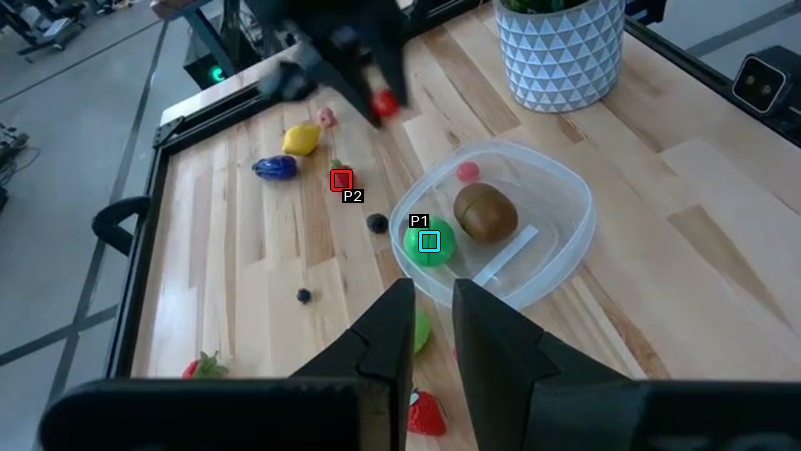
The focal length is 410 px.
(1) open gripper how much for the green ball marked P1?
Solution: 2.0 inches
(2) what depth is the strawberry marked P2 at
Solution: 19.9 inches
